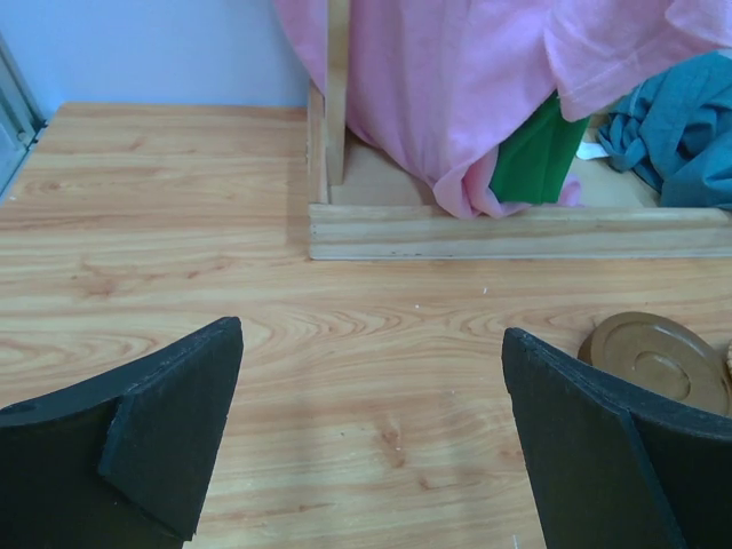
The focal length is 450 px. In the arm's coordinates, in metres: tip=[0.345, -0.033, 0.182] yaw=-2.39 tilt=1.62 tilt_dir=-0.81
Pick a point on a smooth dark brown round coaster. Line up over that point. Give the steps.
Smooth dark brown round coaster: pixel (646, 349)
Where the gripper would land: (349, 494)
Error right in the picture: about 0.219 m
Error up in the picture: about 0.107 m
Picture right, in the arm's axes = (cos(yaw), sin(yaw)) = (cos(-2.39), sin(-2.39)) = (-0.731, -0.683)
Picture up, in the arm's axes = (-sin(yaw), cos(yaw)) = (0.683, -0.731)
Move = error right * picture right + error up * picture up = 0.219 * (-0.731, -0.683) + 0.107 * (0.683, -0.731) = (-0.087, -0.228) m
Goal = tip + move = (0.345, -0.033) + (-0.087, -0.228) = (0.258, -0.261) m
Distance to move = sqrt((-0.087)^2 + (-0.228)^2) = 0.244 m
Already lined up (within 0.02 m)? 0.244 >= 0.02, so no
